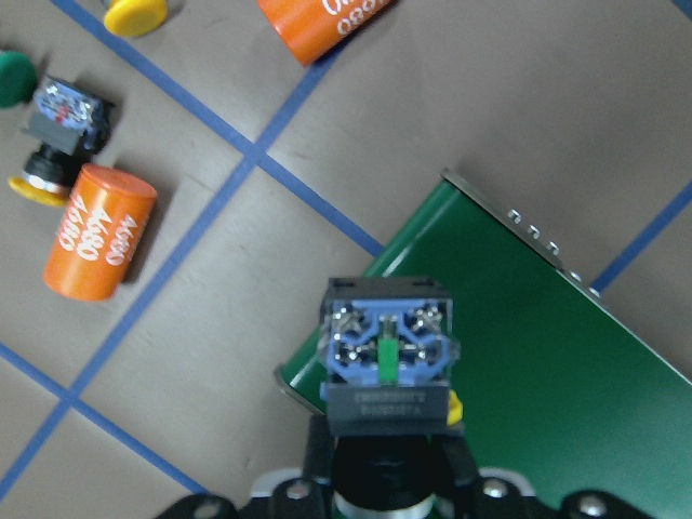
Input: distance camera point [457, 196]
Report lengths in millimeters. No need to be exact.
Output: Depth: 266 millimeters.
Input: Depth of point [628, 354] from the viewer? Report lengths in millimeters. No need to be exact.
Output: Somewhere near 279 millimeters.
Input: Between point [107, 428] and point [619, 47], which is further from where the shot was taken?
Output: Point [107, 428], I'd say.
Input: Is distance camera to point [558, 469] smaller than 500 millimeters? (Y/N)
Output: Y
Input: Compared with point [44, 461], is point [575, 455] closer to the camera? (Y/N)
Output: Y
